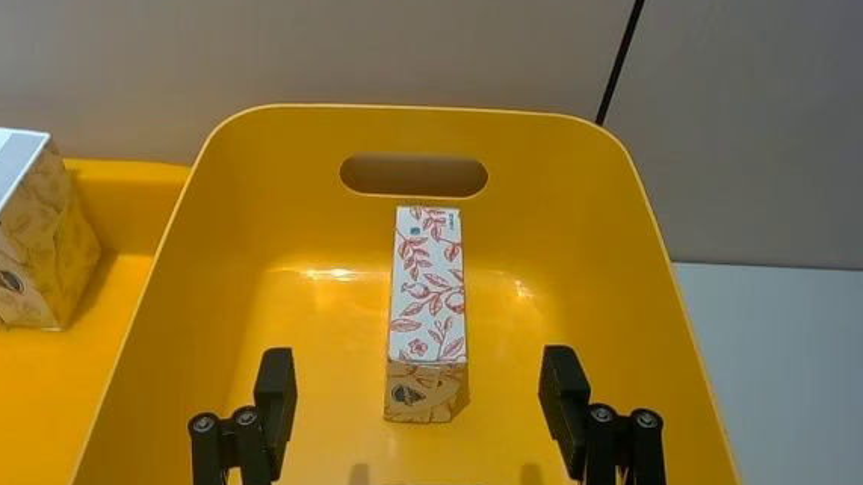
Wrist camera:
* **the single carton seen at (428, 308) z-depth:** 28.4 centimeters
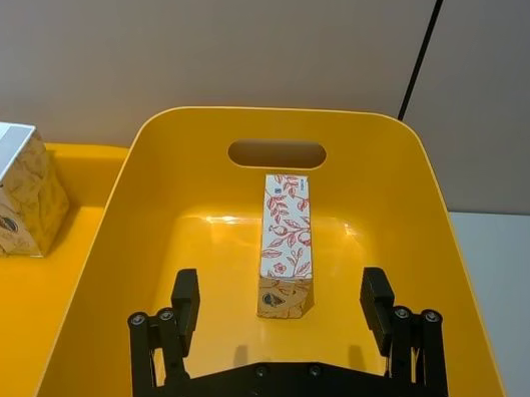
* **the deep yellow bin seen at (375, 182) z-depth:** 33.1 centimeters
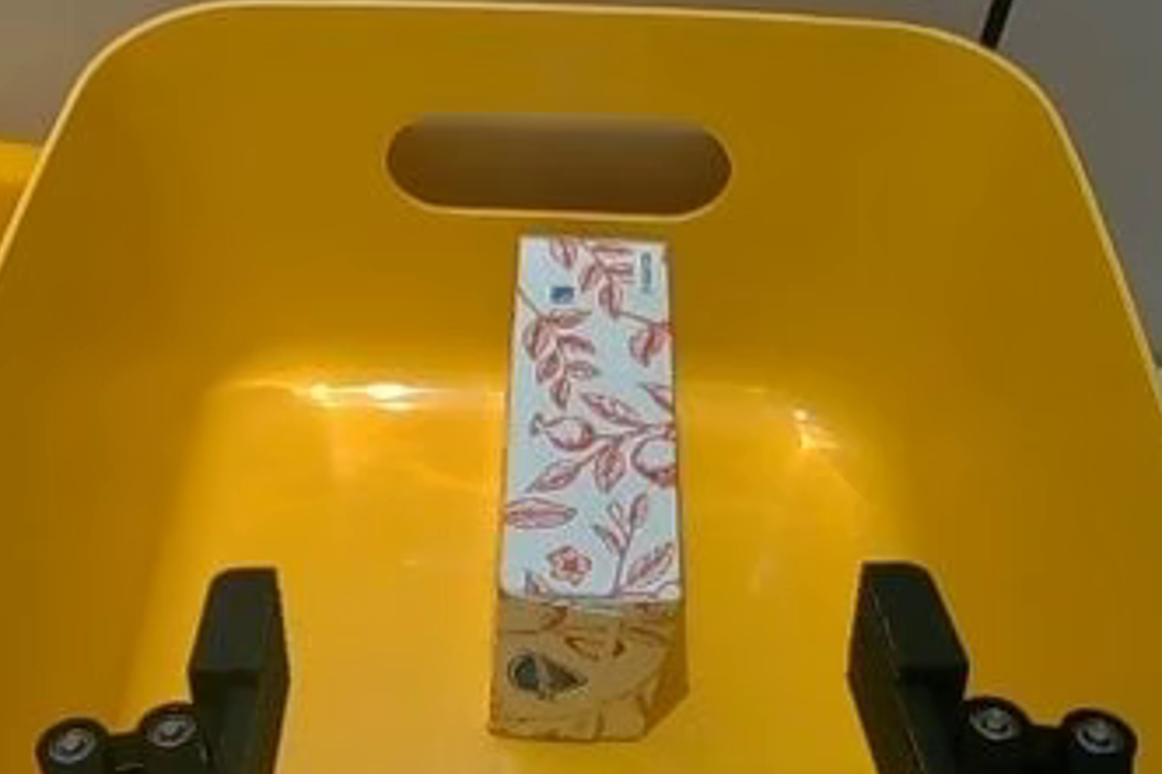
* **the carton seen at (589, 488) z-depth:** 28.0 centimeters
